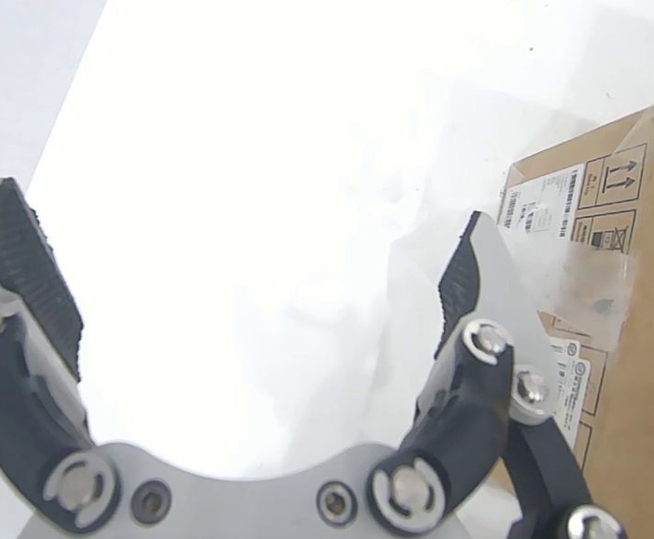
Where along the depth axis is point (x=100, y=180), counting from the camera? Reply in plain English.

The distance between the camera and point (x=100, y=180) comes out to 35.0 centimetres.

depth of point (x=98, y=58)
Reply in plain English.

The camera sees point (x=98, y=58) at a depth of 34.4 centimetres.

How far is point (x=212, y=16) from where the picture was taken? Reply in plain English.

The range from the camera to point (x=212, y=16) is 35.8 centimetres.

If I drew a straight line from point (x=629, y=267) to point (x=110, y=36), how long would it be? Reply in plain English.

The actual distance between point (x=629, y=267) and point (x=110, y=36) is close to 42.1 centimetres.

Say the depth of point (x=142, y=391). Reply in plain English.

Point (x=142, y=391) lies at roughly 36.3 centimetres from the camera.

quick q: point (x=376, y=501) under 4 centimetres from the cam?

No.

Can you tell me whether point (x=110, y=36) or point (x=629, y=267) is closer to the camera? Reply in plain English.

Weighing point (x=110, y=36) against point (x=629, y=267) for camera distance, the nearer is point (x=629, y=267).

